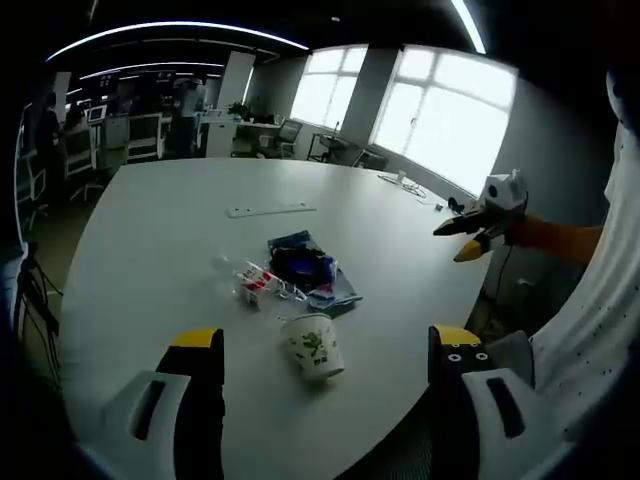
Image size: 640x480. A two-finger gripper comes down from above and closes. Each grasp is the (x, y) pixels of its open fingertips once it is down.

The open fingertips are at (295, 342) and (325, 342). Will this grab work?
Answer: No

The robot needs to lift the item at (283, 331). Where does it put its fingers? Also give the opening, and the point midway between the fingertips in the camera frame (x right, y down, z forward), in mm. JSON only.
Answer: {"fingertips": [[277, 344], [340, 339]], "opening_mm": 89, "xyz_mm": [-21, 142, 259]}

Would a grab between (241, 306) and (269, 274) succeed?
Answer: Yes

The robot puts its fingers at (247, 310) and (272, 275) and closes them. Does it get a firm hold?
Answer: Yes

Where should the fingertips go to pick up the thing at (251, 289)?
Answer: [[236, 284], [288, 298]]

